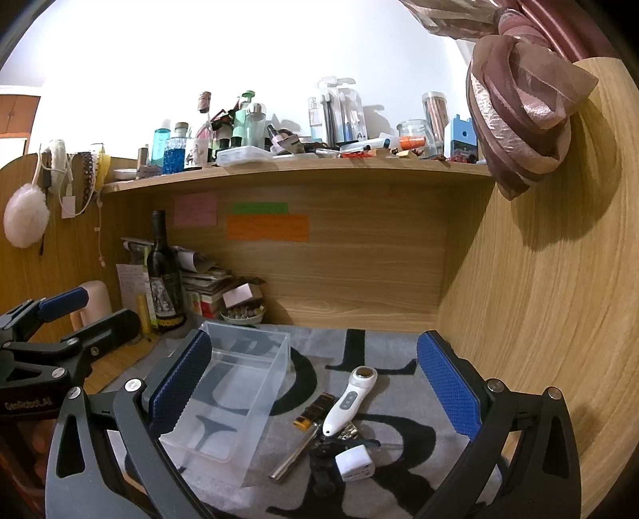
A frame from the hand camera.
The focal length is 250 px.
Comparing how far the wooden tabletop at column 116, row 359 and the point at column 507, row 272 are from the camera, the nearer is the point at column 507, row 272.
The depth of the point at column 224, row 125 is 0.48 m.
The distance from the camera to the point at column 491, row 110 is 0.12 m.
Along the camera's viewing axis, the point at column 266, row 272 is 0.59 m out.
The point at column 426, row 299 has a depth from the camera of 0.54 m.
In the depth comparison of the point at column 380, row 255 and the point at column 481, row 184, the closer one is the point at column 481, row 184.
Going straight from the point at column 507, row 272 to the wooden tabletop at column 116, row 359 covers 0.71 m.
